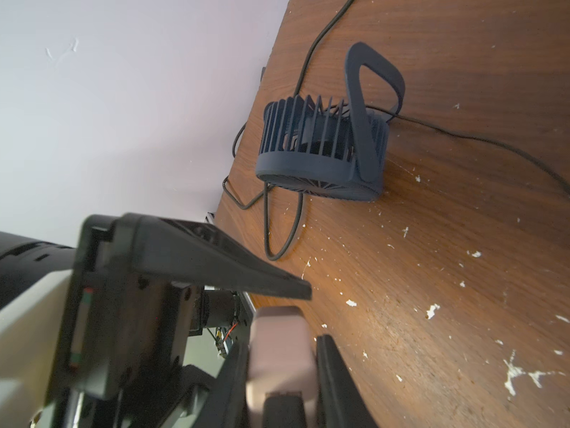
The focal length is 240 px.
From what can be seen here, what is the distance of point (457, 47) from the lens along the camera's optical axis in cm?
22.5

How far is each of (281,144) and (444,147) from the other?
5.64 inches

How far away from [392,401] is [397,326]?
2.35 inches

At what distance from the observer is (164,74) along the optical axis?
501 millimetres

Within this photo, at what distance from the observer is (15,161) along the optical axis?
0.432m

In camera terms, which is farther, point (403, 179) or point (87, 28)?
point (87, 28)

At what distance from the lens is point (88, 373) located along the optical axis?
89mm

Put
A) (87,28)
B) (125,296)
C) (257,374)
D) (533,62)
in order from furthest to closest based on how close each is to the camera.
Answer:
(87,28), (533,62), (125,296), (257,374)

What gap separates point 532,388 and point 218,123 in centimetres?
63.0

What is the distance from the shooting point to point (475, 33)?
21.6cm

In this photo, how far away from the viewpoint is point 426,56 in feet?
0.808

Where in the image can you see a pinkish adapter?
[277,325]

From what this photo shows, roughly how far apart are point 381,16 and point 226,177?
456 millimetres

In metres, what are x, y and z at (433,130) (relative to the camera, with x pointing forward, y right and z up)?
(0.229, 0.136, 0.072)

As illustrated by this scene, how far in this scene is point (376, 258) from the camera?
0.252 metres

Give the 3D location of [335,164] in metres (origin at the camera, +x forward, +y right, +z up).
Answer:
(0.194, 0.040, 0.037)

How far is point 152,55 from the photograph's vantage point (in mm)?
478

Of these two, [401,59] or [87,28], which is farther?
[87,28]
